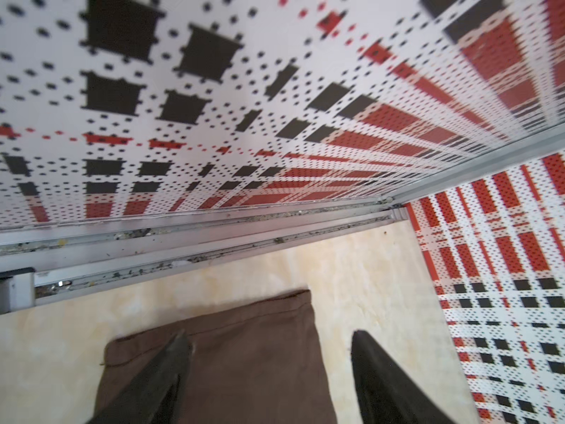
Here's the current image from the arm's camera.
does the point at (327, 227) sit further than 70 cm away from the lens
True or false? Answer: false
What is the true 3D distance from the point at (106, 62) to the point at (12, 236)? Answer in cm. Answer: Looks like 20.7 cm.
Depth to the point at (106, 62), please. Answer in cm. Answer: Looks like 8.8 cm.
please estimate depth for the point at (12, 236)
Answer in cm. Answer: I'd say 19.1 cm.
